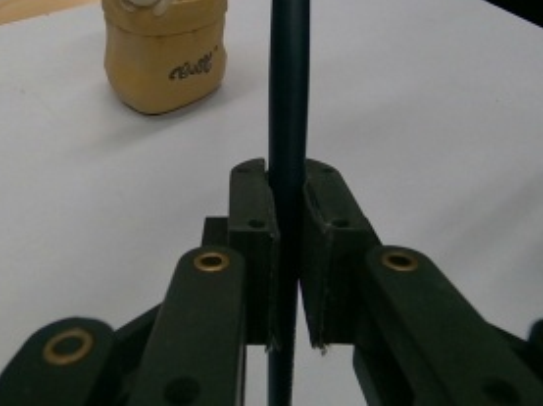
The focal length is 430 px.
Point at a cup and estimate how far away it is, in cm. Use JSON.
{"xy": [163, 44], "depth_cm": 25.2}
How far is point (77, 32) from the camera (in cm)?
35.6
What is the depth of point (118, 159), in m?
0.261
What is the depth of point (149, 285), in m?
0.206
